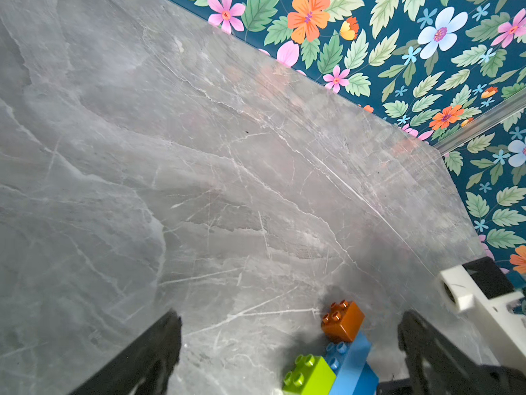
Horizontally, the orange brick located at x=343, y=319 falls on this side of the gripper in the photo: right
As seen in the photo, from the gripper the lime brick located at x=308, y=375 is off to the right.
